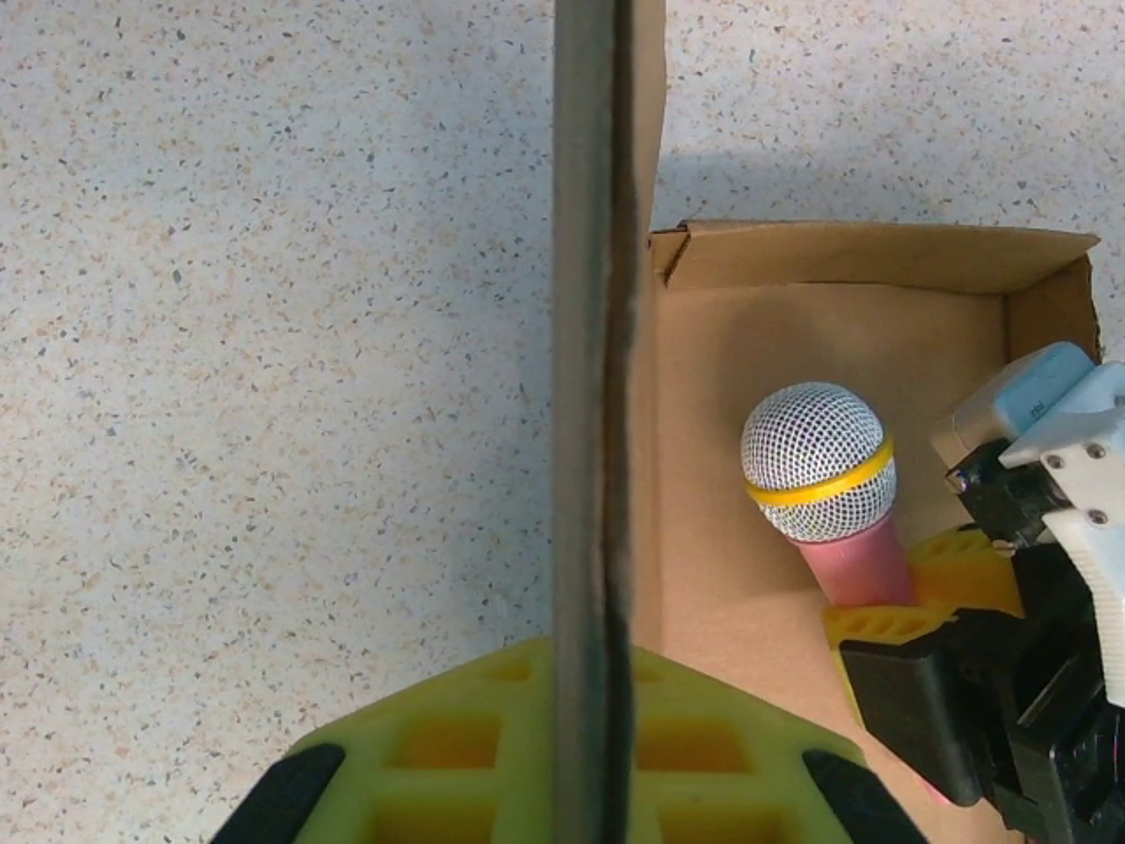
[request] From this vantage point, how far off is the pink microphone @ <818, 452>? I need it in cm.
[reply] 22 cm
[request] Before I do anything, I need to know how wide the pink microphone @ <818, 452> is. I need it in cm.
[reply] 4 cm
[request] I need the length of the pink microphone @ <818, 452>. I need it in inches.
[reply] 3 in
